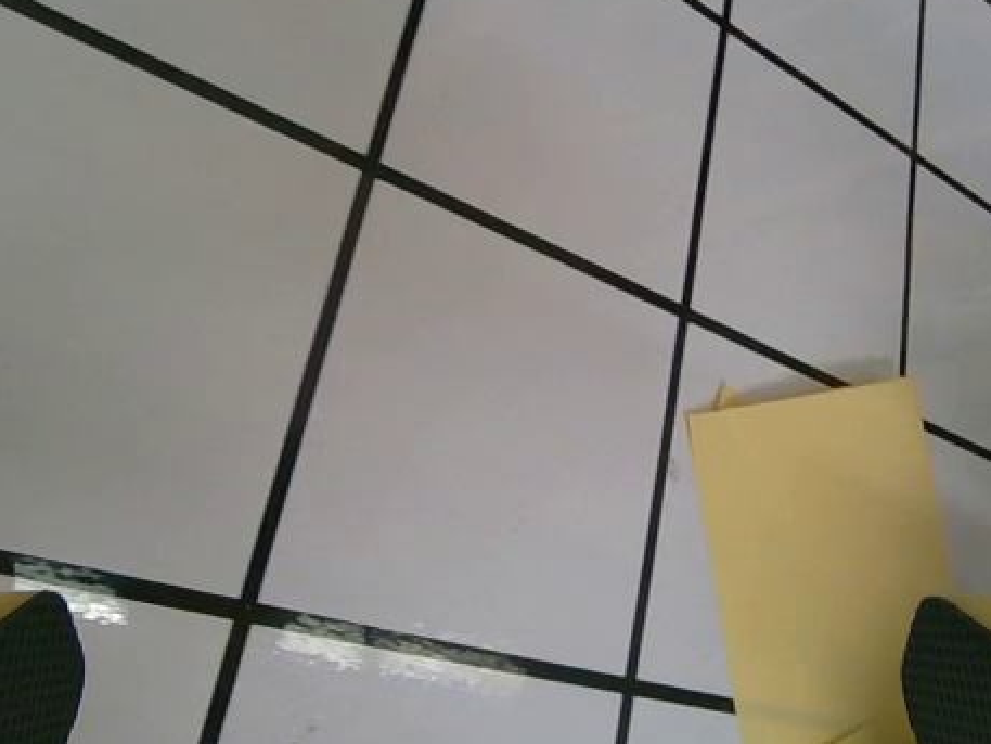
<question>How far forward is the yellow paper near 818,495, measured from the fingertips along where the gripper points, in cm? Answer in JSON.</question>
<answer>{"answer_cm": 14.0}</answer>
<question>Left/right offset of the yellow paper near 818,495 with respect to the end effector, in cm? Answer in JSON. Use signs: + is right.</question>
<answer>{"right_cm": 10.0}</answer>
